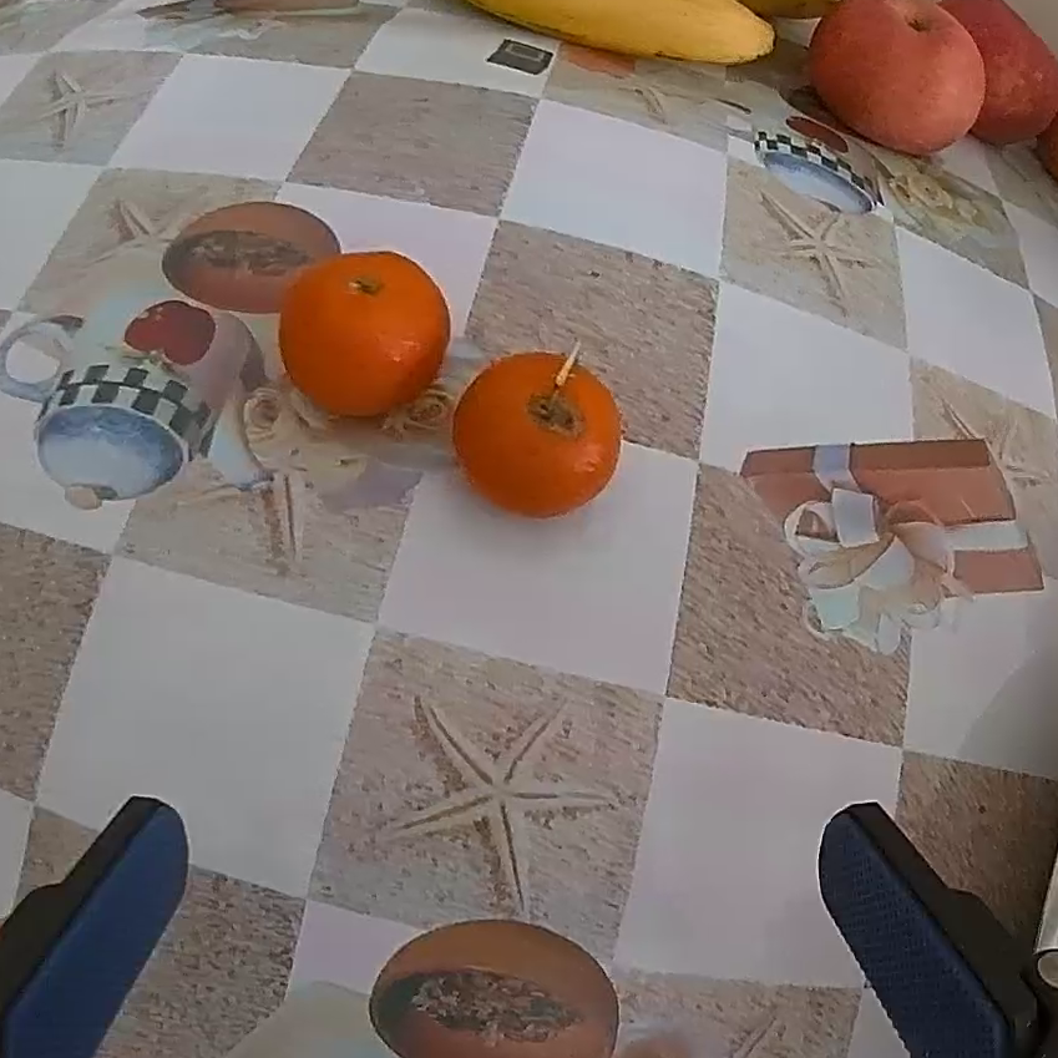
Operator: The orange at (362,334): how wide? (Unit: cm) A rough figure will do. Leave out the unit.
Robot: 4
